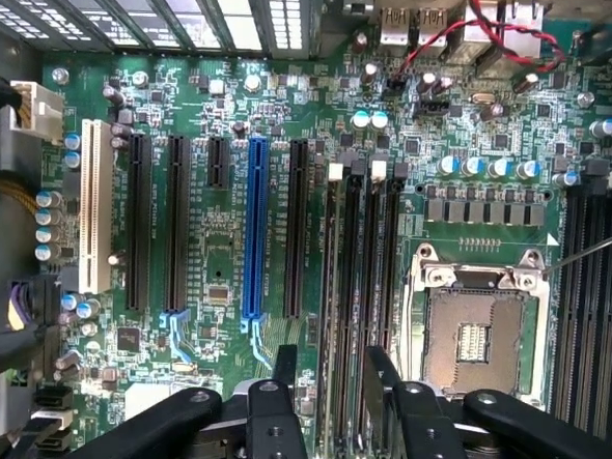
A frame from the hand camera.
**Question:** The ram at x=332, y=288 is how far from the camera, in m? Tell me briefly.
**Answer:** The camera is 0.212 m from the ram at x=332, y=288.

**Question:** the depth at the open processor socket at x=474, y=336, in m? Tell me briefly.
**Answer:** 0.212 m.

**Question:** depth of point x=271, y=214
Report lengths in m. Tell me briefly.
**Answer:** Around 0.213 m.

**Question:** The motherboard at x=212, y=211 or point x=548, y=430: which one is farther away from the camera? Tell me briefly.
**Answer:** The motherboard at x=212, y=211 is further away.

